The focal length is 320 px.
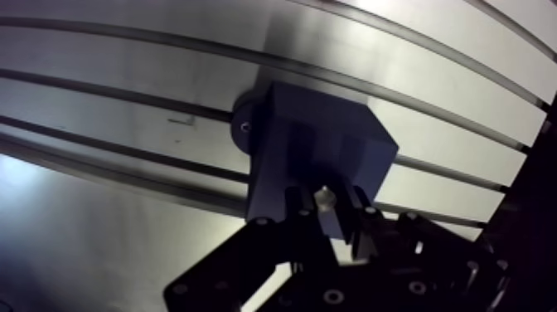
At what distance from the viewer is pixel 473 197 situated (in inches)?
10.84

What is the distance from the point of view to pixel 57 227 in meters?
0.285

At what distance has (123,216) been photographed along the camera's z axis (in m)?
0.273

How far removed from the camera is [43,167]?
0.248m

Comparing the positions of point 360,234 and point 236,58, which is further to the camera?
point 236,58

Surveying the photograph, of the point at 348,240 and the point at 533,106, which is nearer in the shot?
the point at 348,240

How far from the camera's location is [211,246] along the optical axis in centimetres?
28.8

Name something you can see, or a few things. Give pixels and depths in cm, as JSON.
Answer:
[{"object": "slotted aluminium table", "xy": [124, 65], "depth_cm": 21.7}, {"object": "dark blue block", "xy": [319, 153], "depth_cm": 17.2}]

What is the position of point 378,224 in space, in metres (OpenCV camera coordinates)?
(0.046, 0.027, 0.124)

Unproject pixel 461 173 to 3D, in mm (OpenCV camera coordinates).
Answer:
(190, 13, 268)

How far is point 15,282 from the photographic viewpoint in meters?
0.348

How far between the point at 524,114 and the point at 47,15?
433mm

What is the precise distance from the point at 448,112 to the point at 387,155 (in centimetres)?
11.6

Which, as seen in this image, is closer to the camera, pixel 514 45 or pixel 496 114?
pixel 514 45

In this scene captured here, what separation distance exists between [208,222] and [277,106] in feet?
0.462

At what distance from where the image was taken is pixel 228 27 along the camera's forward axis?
0.206 metres

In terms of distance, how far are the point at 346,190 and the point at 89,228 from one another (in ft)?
0.849

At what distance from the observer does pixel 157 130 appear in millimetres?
244
